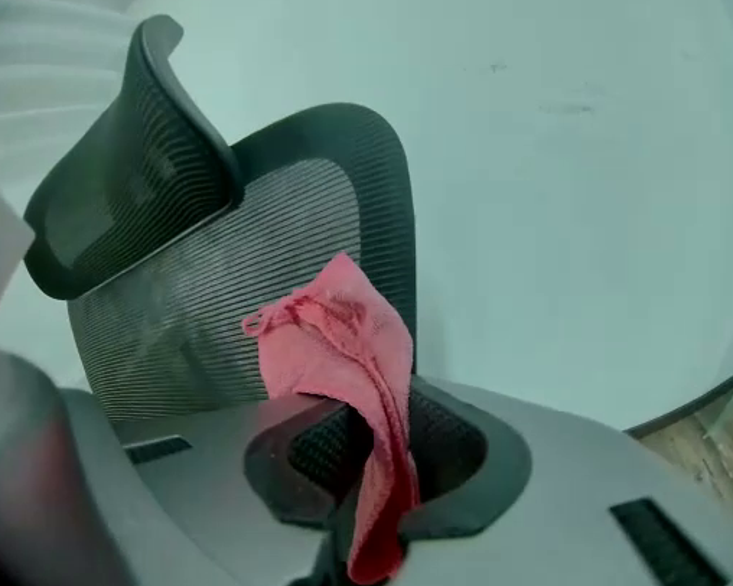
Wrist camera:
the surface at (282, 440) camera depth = 0.058 m.
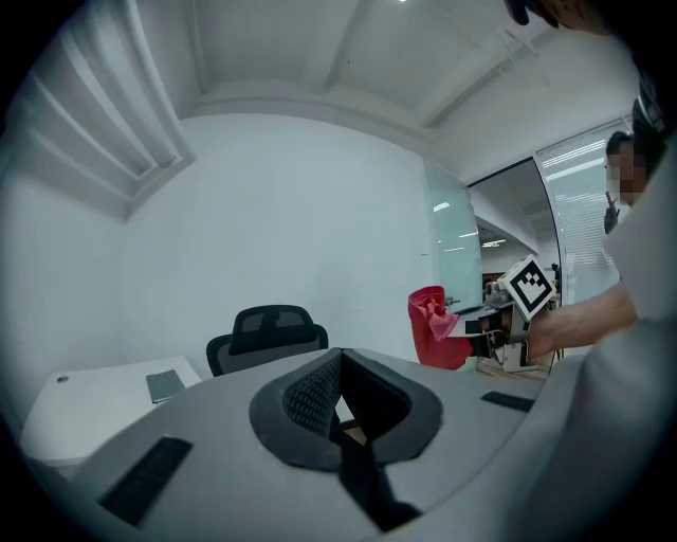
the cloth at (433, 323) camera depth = 0.204 m.
